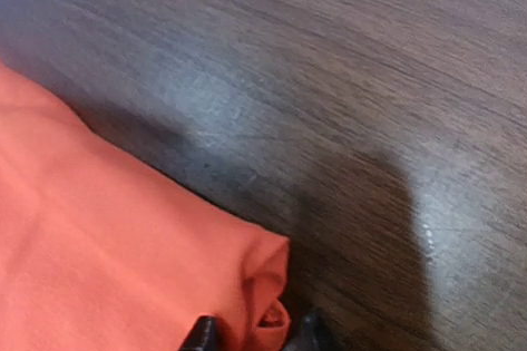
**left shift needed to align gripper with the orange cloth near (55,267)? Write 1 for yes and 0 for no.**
1

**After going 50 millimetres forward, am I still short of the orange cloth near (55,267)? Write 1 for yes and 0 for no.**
0

